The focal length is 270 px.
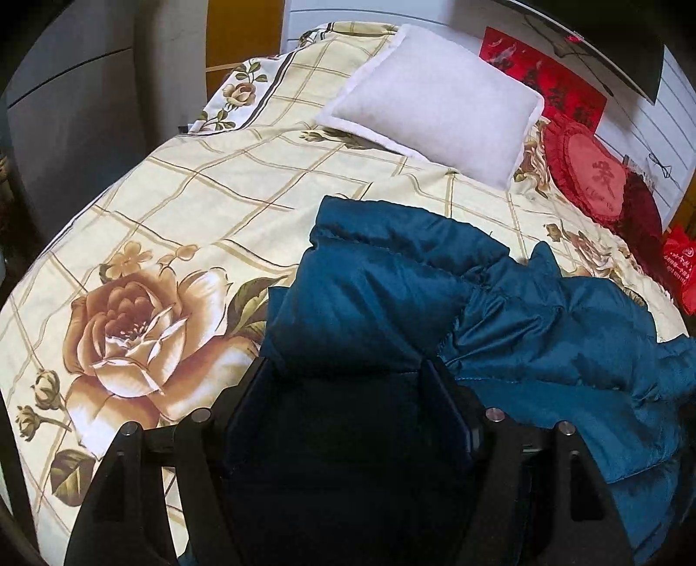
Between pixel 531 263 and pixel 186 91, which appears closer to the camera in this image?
pixel 531 263

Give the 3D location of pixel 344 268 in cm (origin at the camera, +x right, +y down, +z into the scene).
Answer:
(-0.2, -1.0, 11.2)

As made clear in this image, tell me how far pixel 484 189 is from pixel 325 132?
0.975 feet

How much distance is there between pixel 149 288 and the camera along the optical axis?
172 millimetres

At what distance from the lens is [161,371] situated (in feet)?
0.46

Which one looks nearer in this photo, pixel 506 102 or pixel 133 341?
pixel 133 341

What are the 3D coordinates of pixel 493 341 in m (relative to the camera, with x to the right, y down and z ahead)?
(0.070, 0.024, 0.115)

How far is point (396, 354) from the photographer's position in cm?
11.3

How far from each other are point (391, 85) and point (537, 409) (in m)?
0.51

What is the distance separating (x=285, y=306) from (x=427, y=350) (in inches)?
2.65

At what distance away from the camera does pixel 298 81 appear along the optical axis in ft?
1.51

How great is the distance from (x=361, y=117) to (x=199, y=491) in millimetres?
508

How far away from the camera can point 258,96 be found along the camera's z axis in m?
0.47

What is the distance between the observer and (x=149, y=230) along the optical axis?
21.3cm

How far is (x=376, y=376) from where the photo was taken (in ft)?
0.38

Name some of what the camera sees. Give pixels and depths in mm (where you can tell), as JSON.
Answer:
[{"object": "red round cushion", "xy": [592, 174]}, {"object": "red bag", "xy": [683, 270]}, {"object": "floral bedspread", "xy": [196, 209], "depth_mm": 240}, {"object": "white pillow", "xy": [435, 118], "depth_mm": 383}, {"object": "grey cabinet", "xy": [65, 130]}, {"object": "large teal padded jacket", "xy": [499, 314], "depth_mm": 114}]

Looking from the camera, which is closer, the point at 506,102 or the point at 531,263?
the point at 531,263

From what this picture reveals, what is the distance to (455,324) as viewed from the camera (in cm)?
11.6
